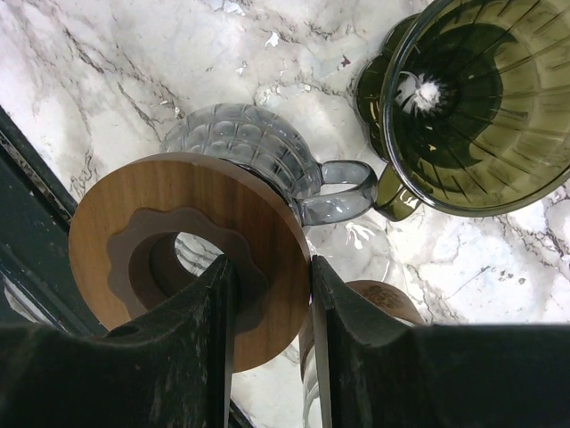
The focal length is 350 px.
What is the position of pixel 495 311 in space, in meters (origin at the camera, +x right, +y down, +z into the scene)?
(0.177, 0.081, 0.294)

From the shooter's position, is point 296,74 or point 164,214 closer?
point 164,214

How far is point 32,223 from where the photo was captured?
25.6 cm

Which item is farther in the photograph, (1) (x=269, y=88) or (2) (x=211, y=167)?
(1) (x=269, y=88)

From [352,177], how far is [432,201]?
5.6cm

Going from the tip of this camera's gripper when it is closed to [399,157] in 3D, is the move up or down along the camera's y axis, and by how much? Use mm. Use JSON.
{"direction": "up", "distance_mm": 47}

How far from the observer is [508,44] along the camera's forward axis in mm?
174

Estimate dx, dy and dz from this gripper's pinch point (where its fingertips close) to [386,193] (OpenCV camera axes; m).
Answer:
(0.058, -0.031, 0.035)

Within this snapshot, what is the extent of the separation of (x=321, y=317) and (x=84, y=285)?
0.103 metres

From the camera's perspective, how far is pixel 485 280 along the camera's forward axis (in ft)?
0.927

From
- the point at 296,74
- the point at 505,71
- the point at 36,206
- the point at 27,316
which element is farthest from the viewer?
the point at 27,316

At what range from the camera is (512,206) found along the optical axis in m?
0.169

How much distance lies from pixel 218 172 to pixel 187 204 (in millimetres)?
18

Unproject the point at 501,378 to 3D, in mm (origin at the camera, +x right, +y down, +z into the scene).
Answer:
(18, 14, 29)

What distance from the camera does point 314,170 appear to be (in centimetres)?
21.5

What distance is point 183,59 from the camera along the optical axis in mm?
218

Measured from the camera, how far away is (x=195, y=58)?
0.217 metres

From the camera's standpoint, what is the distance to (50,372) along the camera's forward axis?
3.7 centimetres

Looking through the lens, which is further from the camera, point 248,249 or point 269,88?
point 269,88

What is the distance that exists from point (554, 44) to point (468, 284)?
7.29 inches

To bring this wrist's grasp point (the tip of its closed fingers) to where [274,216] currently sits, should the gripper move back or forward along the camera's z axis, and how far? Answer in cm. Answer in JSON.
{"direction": "back", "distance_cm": 2.7}

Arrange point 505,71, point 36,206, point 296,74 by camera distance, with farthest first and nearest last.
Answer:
point 36,206, point 296,74, point 505,71

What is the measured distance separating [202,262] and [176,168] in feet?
0.485

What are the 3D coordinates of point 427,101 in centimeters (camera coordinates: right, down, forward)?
(9.3, -7.6, 23.0)

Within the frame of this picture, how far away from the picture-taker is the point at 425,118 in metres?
0.232

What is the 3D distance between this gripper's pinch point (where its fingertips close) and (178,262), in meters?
0.048

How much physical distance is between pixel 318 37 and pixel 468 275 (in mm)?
213
